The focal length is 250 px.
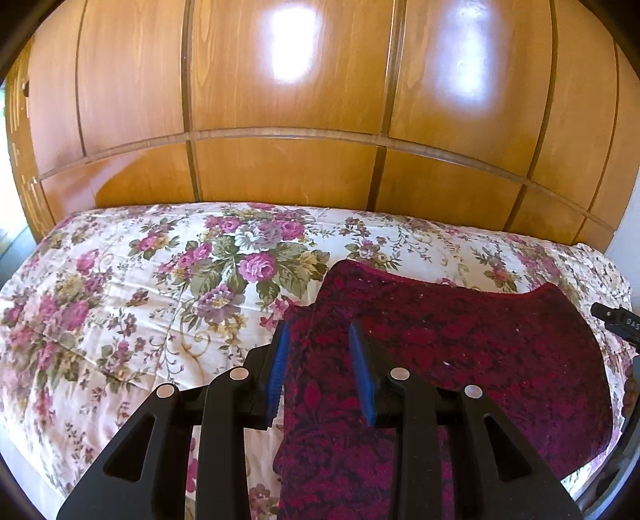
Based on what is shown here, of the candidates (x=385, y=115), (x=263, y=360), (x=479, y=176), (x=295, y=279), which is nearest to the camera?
(x=263, y=360)

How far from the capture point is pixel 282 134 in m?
0.418

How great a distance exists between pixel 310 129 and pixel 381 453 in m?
0.480

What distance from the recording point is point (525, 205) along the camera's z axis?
18.56 inches

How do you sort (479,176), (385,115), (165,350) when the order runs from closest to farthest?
(165,350)
(385,115)
(479,176)

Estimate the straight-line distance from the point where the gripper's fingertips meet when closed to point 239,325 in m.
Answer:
0.165

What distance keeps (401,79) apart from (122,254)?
0.579m

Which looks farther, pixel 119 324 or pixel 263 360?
pixel 119 324

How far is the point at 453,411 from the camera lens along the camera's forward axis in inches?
2.42

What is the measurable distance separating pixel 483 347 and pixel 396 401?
6.13 inches

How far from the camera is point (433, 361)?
0.543ft

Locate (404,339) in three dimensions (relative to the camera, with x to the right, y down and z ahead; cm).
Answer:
(6.7, 5.5, 18.5)

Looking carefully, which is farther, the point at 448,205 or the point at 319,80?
the point at 448,205

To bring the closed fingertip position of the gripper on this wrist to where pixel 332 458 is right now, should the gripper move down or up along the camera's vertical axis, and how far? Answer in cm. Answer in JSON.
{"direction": "down", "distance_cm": 7.6}

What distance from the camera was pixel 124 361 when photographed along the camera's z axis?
203 mm

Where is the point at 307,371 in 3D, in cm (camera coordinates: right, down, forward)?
(-0.8, 7.0, 16.1)

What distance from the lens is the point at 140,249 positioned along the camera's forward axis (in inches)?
13.18

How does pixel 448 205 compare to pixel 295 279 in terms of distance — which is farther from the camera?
pixel 448 205

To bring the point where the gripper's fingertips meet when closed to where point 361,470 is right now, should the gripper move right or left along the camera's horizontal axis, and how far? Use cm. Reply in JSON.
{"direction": "right", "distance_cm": 2.5}

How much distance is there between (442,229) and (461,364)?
1.152 ft

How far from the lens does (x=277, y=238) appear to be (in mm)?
373

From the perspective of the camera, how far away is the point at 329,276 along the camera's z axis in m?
0.246

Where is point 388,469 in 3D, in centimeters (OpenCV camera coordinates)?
(4.1, 12.0, 10.8)

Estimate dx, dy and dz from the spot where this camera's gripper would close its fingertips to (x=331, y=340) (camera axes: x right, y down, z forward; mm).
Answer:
(9, 19, 53)

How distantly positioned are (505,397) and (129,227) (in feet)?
1.967

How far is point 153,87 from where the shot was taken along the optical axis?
31.8 cm

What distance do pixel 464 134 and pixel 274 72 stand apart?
38.6 cm
